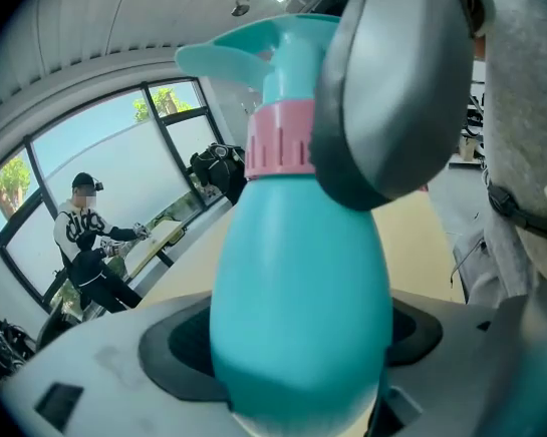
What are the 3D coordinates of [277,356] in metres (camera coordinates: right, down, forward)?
(0.000, 0.075, 0.066)

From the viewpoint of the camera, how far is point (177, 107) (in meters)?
1.911

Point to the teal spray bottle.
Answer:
(300, 301)

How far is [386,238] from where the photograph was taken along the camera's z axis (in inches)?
13.28

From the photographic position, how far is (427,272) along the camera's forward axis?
0.223 metres

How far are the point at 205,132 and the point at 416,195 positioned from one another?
115.38 inches

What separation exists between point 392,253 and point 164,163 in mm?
2635

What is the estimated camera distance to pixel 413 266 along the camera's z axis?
0.823 feet

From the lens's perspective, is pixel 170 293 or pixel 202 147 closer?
pixel 170 293

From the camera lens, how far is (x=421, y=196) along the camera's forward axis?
38.0cm

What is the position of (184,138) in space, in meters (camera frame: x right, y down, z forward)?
(-1.429, -1.229, 2.082)

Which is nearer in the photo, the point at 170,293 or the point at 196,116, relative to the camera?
the point at 170,293

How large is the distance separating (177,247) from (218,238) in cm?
154.0

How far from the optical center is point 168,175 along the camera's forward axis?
1.991 metres

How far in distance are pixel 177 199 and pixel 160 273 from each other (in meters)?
1.086

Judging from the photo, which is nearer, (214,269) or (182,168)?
(214,269)

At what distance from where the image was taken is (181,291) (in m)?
0.497

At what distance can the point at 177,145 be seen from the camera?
2019 millimetres
